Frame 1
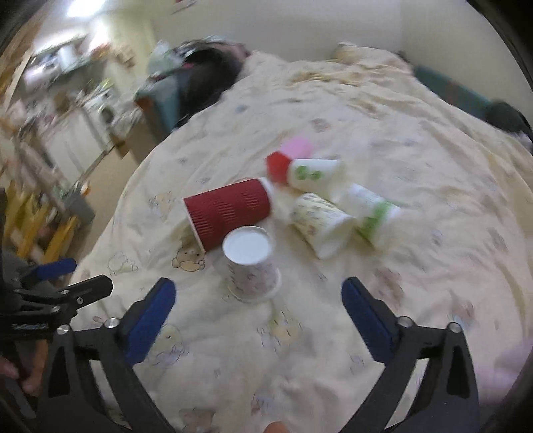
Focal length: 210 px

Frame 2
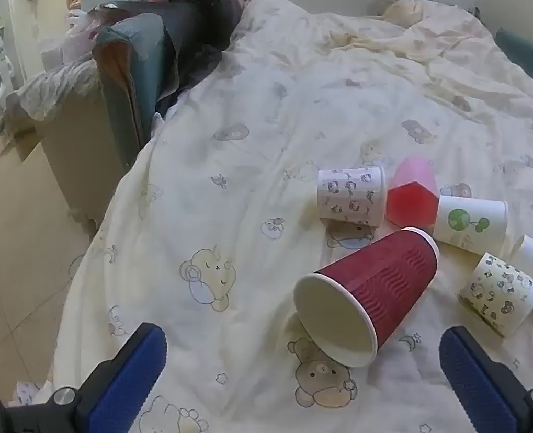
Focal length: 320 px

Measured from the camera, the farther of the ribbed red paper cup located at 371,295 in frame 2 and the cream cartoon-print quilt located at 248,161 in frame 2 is the cream cartoon-print quilt.
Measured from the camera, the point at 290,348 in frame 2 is 25 cm away.
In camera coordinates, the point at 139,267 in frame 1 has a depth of 30 cm.
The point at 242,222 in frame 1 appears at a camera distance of 29 cm.
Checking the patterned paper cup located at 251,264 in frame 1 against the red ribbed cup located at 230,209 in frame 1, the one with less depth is the patterned paper cup.
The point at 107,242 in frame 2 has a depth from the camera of 28 cm.
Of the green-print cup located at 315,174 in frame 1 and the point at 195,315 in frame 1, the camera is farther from the green-print cup located at 315,174 in frame 1.
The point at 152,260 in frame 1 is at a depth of 30 cm.
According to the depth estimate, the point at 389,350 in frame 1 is 5 cm from the camera.
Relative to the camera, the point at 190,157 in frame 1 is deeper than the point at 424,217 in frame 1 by 17 cm.
